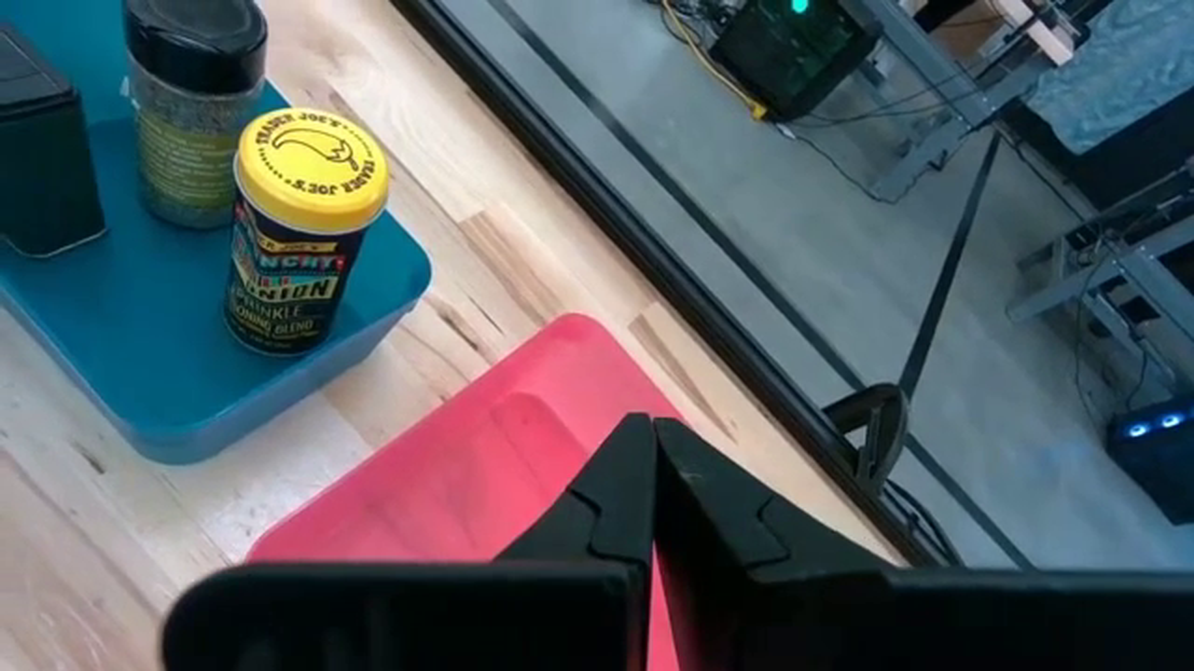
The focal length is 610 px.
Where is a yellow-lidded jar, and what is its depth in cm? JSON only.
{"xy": [312, 176], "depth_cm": 20.4}
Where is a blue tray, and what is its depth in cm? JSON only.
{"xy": [118, 301], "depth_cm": 25.8}
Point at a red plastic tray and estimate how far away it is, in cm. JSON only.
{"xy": [458, 485], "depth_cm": 29.6}
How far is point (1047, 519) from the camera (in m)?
2.204
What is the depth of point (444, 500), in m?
0.290
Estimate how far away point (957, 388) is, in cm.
233.1
